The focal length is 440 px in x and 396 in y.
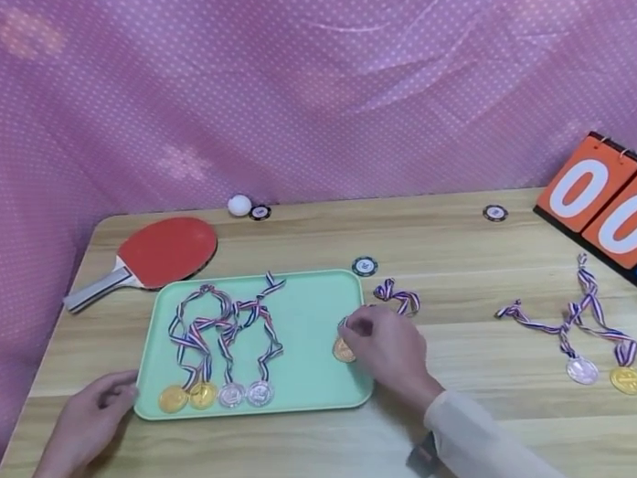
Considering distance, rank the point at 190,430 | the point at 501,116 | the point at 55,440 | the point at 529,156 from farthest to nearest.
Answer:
the point at 529,156
the point at 501,116
the point at 190,430
the point at 55,440

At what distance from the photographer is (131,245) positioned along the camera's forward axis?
741 mm

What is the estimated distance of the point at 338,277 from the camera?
665 millimetres

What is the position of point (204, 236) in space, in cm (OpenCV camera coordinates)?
(-18.9, -0.4, 73.4)

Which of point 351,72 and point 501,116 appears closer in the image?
point 351,72

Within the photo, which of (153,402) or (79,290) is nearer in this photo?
(153,402)

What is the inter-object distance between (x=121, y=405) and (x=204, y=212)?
38.0 centimetres

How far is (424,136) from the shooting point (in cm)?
64.5

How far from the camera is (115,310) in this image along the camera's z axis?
661 mm

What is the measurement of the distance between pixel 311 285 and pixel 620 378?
418mm

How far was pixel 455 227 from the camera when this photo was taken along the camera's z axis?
72.2 centimetres

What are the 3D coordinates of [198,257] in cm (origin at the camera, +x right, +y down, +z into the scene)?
(-19.2, 3.2, 70.6)

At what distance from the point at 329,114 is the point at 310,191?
0.609 ft

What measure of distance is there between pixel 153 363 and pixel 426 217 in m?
0.488

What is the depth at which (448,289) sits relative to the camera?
0.632 m

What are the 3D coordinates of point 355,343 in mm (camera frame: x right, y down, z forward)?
(45, 140, 527)

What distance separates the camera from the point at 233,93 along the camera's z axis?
23.16 inches

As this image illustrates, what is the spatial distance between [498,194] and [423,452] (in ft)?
1.648

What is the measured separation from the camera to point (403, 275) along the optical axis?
658mm

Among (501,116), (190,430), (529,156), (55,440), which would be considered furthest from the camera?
(529,156)

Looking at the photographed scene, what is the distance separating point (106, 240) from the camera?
0.764 meters

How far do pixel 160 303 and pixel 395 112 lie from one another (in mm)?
455

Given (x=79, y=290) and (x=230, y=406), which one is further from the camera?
(x=79, y=290)
